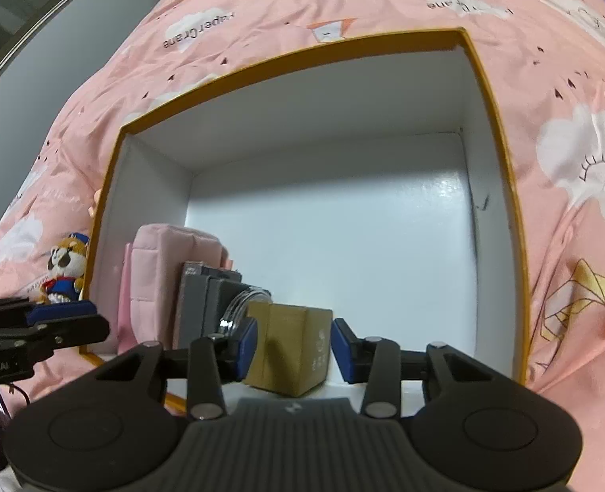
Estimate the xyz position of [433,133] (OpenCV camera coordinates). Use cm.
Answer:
(11.2, -9.6, 22.5)

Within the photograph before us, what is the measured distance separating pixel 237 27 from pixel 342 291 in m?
0.49

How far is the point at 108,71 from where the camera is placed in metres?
0.56

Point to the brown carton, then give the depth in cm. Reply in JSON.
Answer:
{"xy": [291, 349], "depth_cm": 17.8}

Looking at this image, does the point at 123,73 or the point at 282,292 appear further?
the point at 123,73

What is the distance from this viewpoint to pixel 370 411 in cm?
5.6

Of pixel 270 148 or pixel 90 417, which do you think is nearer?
pixel 90 417

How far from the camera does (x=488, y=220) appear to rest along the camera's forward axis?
0.15 m

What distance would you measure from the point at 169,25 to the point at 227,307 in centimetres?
66.7

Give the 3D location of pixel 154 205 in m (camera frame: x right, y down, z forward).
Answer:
(-0.150, -0.042, 0.277)

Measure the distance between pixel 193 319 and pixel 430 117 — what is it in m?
0.23

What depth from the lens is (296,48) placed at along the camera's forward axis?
0.30m

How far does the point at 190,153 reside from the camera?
0.944 feet

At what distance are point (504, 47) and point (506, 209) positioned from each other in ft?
1.04

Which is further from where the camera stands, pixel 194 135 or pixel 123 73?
pixel 123 73

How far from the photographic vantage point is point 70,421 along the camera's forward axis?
3.9cm

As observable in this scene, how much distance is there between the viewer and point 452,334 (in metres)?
0.19

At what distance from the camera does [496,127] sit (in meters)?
0.11
